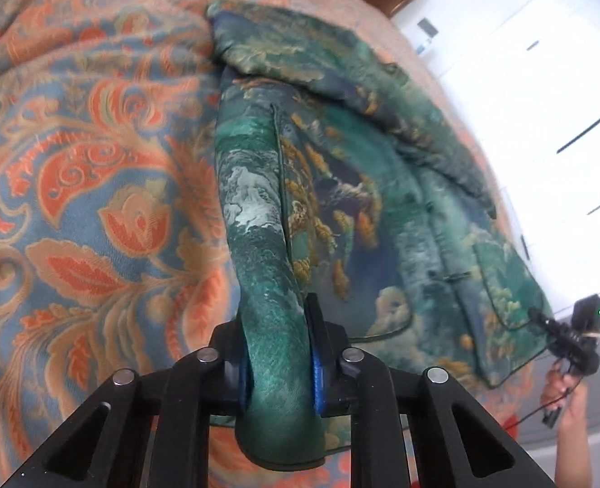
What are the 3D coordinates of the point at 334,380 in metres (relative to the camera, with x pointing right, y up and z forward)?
(0.011, -0.040, 0.073)

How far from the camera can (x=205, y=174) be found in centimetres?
16.5

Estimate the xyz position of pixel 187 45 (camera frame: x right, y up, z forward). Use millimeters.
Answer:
(-101, 184, 194)

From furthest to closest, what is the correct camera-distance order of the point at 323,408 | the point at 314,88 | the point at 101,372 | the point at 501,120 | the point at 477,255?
the point at 501,120 → the point at 477,255 → the point at 314,88 → the point at 101,372 → the point at 323,408

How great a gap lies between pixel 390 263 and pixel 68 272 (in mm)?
202

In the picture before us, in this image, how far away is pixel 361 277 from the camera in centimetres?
17.3

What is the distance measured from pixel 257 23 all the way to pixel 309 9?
1.058ft

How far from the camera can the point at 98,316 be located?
104mm

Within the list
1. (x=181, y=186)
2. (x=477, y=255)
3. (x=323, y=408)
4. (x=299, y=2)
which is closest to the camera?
(x=323, y=408)

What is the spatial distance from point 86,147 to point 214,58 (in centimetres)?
15.9

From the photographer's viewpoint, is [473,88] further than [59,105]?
Yes

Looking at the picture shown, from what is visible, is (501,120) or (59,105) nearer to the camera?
(59,105)

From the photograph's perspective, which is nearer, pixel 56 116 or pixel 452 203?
pixel 56 116

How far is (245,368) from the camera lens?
7.9cm

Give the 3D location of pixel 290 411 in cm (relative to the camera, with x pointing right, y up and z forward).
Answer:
(-0.2, -5.2, 7.4)

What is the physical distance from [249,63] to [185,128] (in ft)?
0.30

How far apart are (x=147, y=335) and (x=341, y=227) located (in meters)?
0.13

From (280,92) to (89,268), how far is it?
0.610 feet

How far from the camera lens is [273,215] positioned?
0.396ft

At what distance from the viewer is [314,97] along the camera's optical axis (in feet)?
0.78

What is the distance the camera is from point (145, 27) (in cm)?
16.7

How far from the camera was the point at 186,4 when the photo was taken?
0.704 ft

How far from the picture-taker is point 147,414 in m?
0.06
